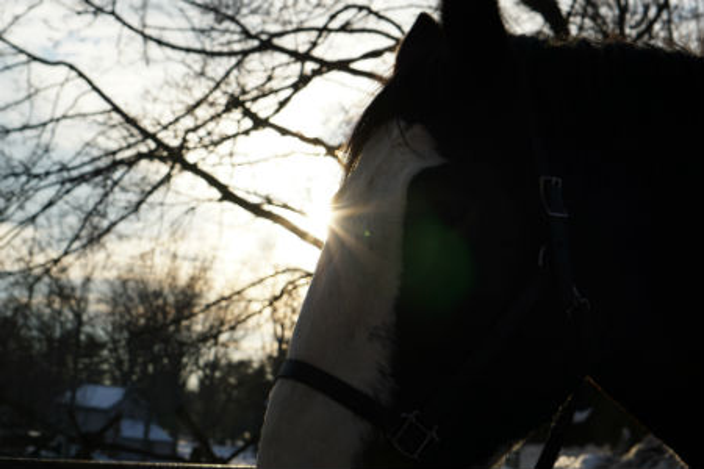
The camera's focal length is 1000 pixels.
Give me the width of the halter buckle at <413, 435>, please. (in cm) Somewhere near 4.0 cm.
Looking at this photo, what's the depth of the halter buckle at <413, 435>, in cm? 109.0 cm or so.
